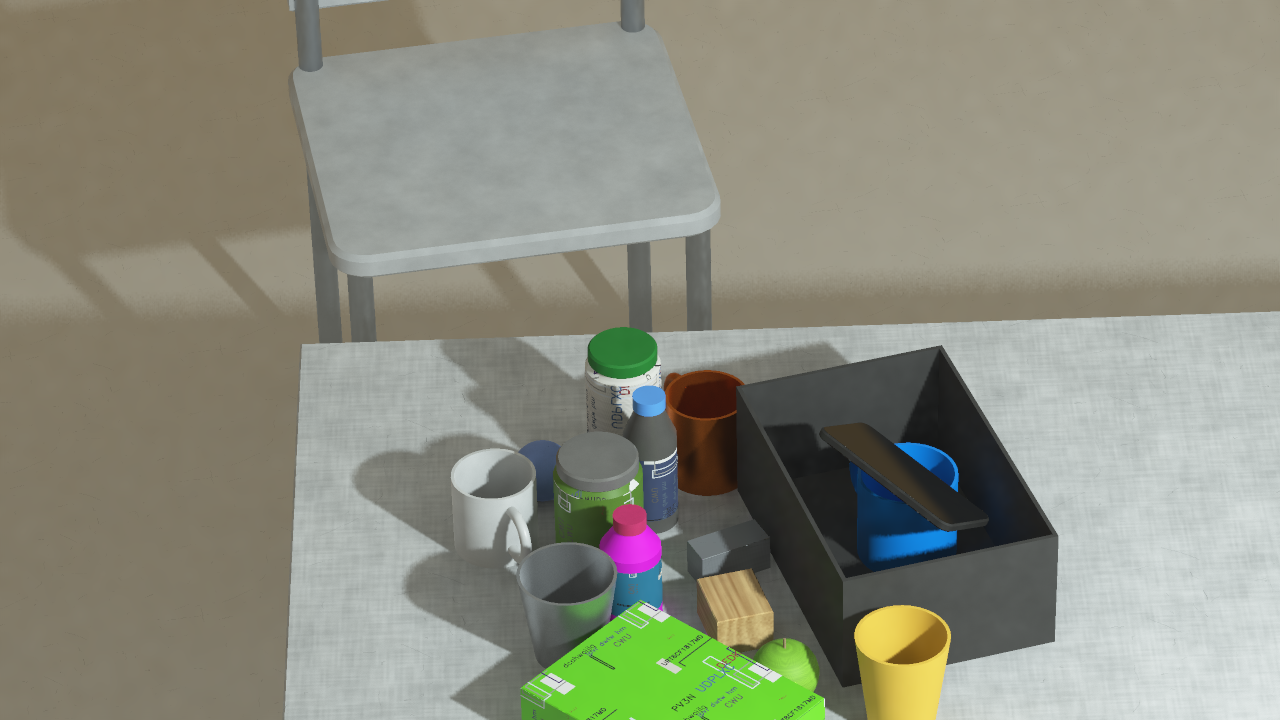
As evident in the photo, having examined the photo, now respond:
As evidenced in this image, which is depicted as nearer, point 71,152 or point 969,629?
point 969,629

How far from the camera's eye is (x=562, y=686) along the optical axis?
167.82 inches

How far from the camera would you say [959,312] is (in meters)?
6.065

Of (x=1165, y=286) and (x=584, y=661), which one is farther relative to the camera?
(x=1165, y=286)

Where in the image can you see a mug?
(704, 430)

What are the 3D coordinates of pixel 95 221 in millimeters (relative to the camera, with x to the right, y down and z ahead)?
(-693, -176, 6264)

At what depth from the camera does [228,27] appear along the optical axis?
6628 mm

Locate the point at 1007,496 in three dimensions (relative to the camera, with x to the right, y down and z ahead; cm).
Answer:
(33.1, 12.3, 442.7)

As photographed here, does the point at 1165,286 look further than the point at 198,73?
No

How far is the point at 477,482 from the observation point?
451.9cm

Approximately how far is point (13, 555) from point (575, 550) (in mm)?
1503

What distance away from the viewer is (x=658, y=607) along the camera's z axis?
14.476 ft

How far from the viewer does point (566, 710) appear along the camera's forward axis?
4.237 m

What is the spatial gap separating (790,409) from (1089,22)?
2169mm

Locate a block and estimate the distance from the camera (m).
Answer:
(735,610), 4.368 m

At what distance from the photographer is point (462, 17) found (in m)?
6.636

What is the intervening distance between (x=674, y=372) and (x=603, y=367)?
99mm

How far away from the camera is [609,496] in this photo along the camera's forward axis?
4.415 metres

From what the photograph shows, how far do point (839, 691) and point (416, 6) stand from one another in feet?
8.181
